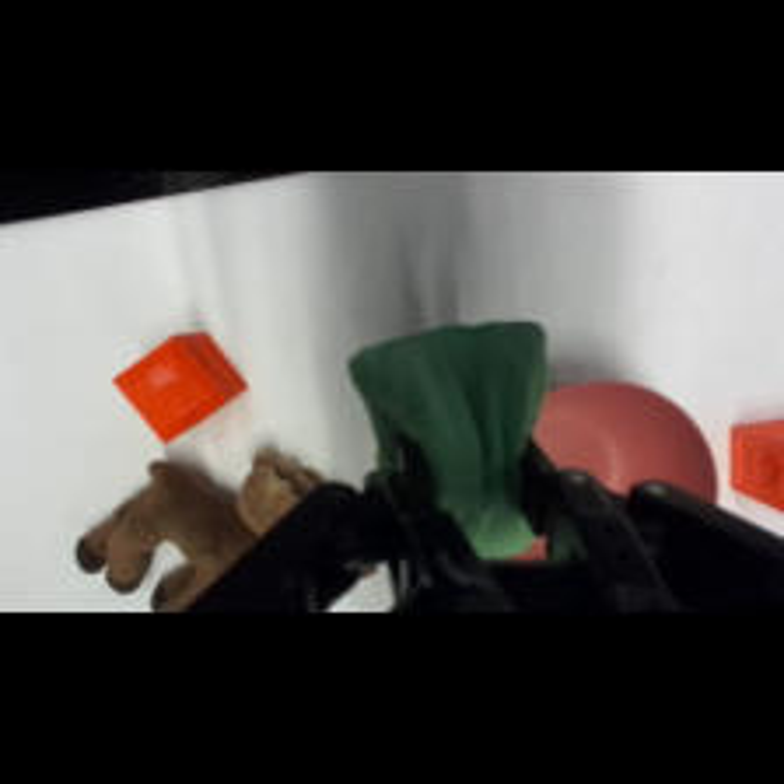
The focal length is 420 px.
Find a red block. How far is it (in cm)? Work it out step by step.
Position in the image: (183, 383)
Endpoints: (158, 352), (205, 418)
Span in the image = √((205 − 158)² + (418 − 352)²) = 81 px
Physical span ≈ 5.3 cm
Distance = focal length × physical span / span in the image = 420 × 5.3 / 81 = 27.5 cm
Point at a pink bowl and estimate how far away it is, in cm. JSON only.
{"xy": [624, 435], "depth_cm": 33.7}
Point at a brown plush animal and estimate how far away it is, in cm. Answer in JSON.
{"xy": [211, 526], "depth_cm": 30.9}
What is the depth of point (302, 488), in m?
0.329
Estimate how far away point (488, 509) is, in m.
0.141
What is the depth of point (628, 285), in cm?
33.0
